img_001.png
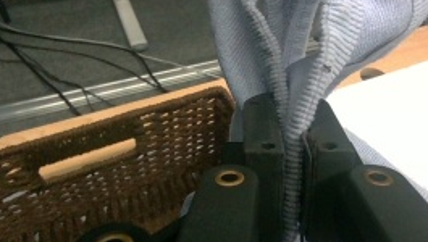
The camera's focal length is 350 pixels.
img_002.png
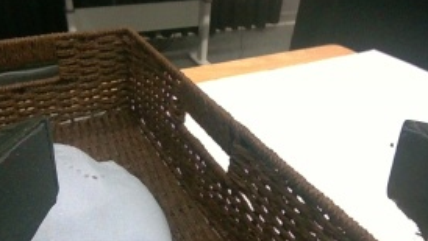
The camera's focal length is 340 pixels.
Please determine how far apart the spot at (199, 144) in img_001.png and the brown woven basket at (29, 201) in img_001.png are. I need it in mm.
158 millimetres.
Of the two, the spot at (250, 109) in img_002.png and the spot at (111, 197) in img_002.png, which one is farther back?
The spot at (250, 109) in img_002.png.
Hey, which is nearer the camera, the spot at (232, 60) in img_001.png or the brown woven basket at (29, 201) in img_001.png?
The spot at (232, 60) in img_001.png.
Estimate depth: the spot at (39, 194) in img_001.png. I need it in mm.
320 millimetres.
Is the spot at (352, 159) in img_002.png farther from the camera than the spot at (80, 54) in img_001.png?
No.
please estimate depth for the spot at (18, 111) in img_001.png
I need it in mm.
1270 millimetres.
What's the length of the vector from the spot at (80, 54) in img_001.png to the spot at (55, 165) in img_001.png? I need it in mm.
1191 millimetres.
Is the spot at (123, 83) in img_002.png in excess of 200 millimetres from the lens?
Yes.
